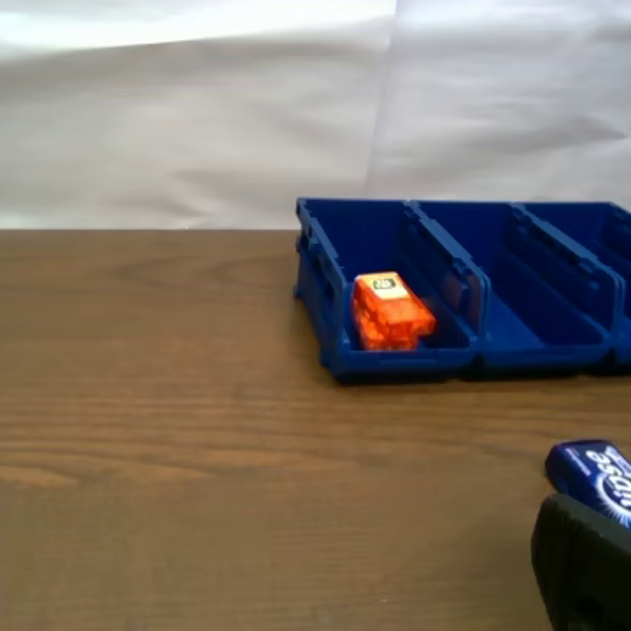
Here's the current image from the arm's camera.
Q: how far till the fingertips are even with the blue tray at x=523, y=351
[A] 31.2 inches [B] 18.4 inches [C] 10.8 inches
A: [C]
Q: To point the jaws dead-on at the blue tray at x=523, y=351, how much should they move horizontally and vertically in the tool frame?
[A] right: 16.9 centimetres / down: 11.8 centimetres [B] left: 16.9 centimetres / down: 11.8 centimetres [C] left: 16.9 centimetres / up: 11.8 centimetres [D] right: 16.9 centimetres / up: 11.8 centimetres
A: [A]
